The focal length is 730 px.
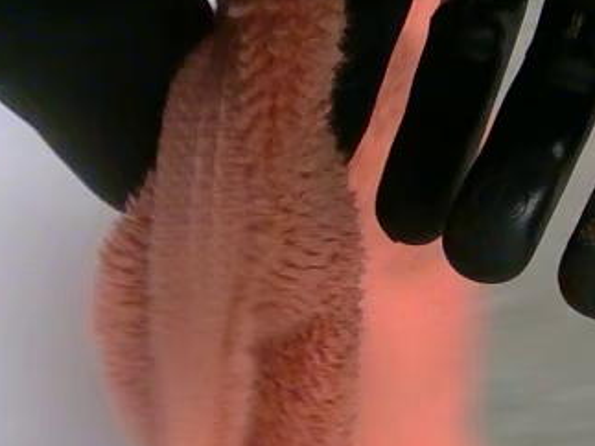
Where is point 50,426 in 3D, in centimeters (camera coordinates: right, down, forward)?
(-13.2, 11.0, 39.7)

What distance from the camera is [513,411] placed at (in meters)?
0.596

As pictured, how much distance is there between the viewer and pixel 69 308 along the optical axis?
440mm

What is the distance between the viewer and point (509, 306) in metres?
0.627

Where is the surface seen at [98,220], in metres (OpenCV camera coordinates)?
(-0.125, -0.001, 0.483)

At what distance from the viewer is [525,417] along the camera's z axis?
587 millimetres

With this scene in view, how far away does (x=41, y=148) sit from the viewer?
18.90 inches

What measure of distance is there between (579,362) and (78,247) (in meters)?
0.395

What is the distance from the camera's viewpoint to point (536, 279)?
620mm

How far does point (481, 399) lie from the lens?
617 millimetres

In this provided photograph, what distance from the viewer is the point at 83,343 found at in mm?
436

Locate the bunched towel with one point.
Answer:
[255, 323]
